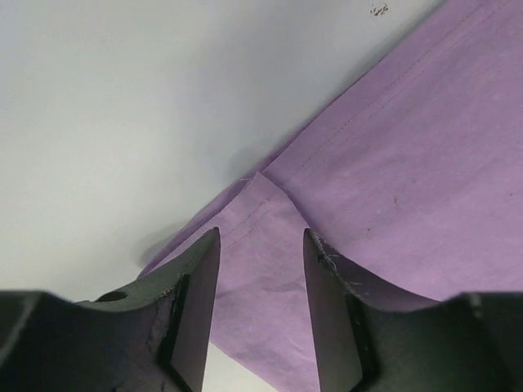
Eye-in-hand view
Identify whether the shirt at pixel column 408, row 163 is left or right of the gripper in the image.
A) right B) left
A
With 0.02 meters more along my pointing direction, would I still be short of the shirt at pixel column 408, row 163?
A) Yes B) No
A
